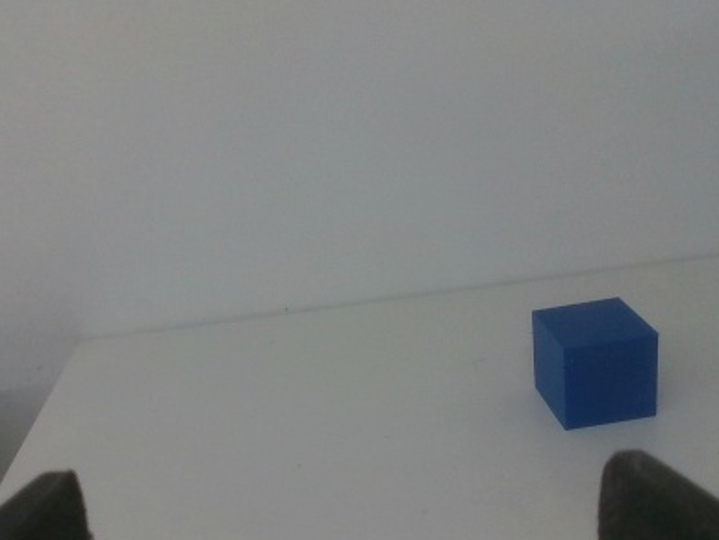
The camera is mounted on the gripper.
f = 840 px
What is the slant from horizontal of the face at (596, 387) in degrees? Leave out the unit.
87
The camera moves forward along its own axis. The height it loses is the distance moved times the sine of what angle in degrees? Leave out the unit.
21
